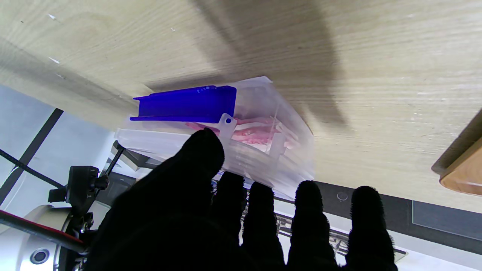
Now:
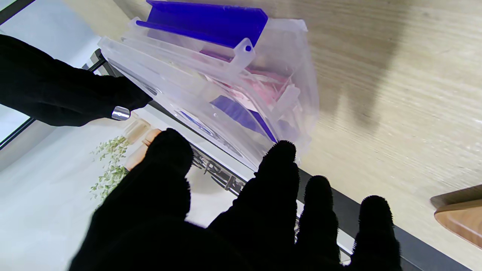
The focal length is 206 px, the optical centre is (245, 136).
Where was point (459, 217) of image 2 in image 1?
[465, 176]
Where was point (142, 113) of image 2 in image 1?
hidden
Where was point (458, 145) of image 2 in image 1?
[405, 120]
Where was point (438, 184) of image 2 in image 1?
[423, 155]
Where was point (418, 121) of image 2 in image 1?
[361, 114]
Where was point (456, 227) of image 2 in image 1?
[472, 187]
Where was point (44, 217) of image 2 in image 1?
out of view
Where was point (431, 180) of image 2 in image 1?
[416, 153]
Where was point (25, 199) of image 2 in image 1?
out of view
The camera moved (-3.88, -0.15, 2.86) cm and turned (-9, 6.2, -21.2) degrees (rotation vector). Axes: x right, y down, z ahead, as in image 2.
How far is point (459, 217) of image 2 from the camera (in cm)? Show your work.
In image 1: (465, 176)
Lens distortion: too large to triangulate
Estimated depth ~ 18.5 cm
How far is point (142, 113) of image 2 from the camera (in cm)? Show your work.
In image 1: hidden, so can't triangulate
Estimated depth ~ 68.3 cm
